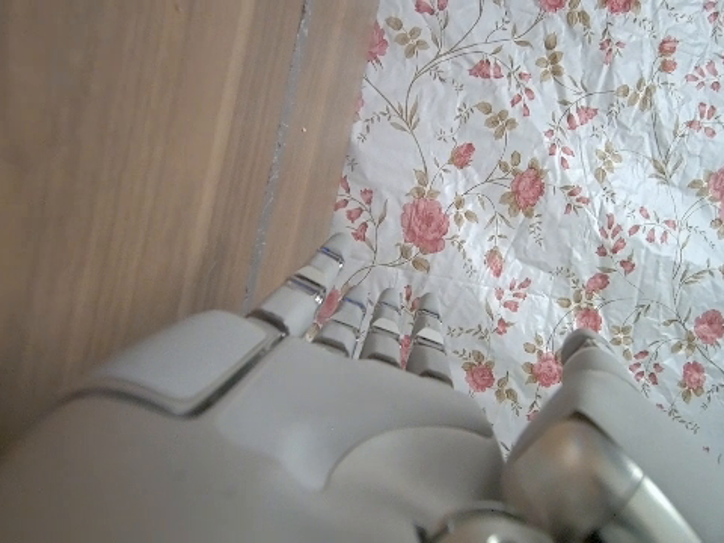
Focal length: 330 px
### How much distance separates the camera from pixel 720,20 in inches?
~19.5 inches.

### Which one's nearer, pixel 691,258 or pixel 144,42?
Pixel 144,42.

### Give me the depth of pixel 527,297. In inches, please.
~20.8 inches.

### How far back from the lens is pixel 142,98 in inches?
~5.5 inches.

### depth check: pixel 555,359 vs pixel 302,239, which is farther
Pixel 555,359.

